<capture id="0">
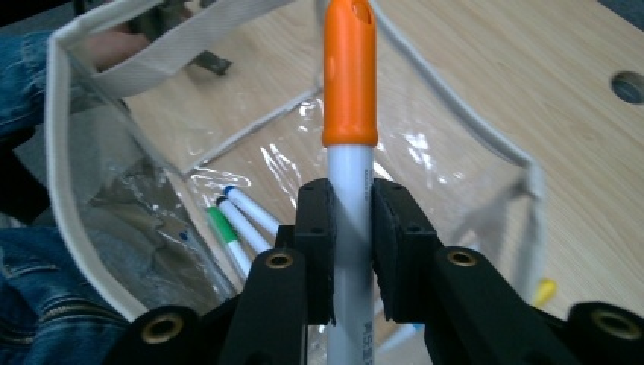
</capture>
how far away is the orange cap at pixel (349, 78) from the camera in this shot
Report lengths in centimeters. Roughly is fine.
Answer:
~11cm
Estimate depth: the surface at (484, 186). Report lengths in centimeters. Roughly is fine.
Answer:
~36cm
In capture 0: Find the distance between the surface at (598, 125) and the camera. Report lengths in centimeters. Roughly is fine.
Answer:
~38cm
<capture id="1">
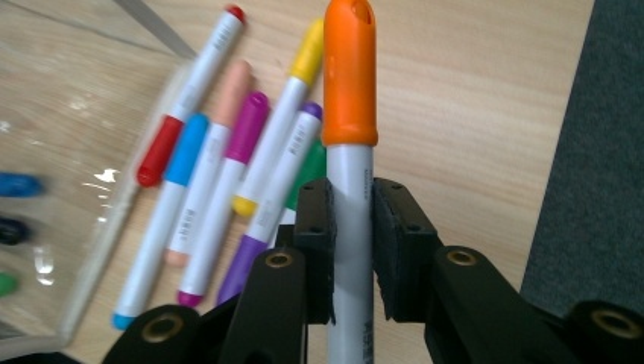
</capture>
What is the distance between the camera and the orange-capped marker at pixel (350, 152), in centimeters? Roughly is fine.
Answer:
~10cm
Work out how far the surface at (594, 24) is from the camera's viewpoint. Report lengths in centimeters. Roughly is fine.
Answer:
~88cm
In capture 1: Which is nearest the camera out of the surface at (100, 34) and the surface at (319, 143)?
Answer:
the surface at (319, 143)
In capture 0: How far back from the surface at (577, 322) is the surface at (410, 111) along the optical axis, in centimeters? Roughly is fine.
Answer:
~34cm
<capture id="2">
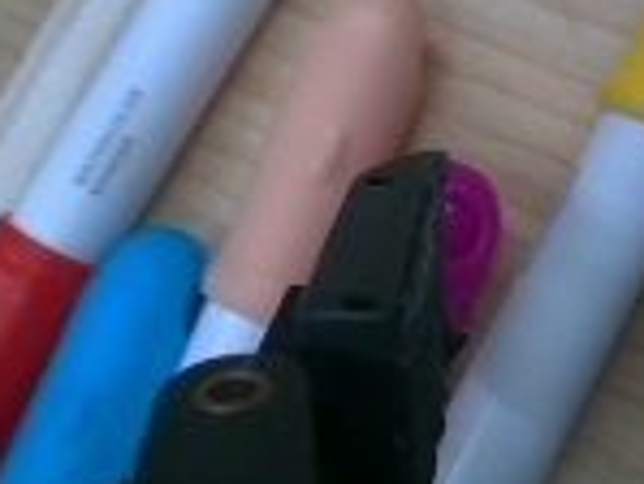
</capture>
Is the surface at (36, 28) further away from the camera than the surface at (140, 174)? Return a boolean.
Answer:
true
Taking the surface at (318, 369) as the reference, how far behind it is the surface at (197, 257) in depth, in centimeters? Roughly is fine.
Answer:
~6cm
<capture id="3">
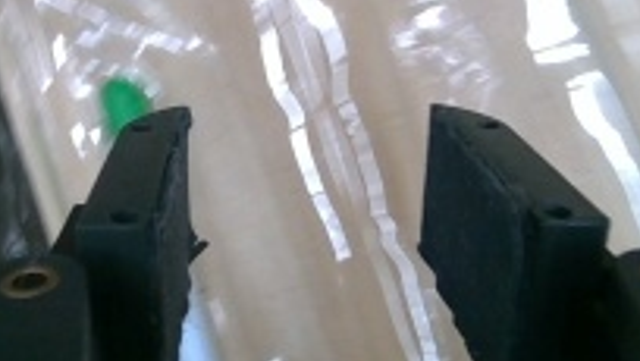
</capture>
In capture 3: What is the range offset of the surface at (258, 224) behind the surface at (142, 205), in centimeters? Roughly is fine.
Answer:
~17cm
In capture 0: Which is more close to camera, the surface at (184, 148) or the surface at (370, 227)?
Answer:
the surface at (370, 227)
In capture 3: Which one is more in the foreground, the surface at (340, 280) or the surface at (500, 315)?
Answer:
the surface at (500, 315)
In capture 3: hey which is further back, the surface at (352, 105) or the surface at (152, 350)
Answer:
the surface at (352, 105)
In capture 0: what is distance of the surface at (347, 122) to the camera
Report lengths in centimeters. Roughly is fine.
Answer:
~11cm
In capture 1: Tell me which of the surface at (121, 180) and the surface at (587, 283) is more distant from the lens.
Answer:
the surface at (587, 283)
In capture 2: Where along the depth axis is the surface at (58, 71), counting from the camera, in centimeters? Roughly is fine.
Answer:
~15cm
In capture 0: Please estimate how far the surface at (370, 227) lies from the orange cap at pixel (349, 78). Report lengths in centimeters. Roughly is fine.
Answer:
~5cm
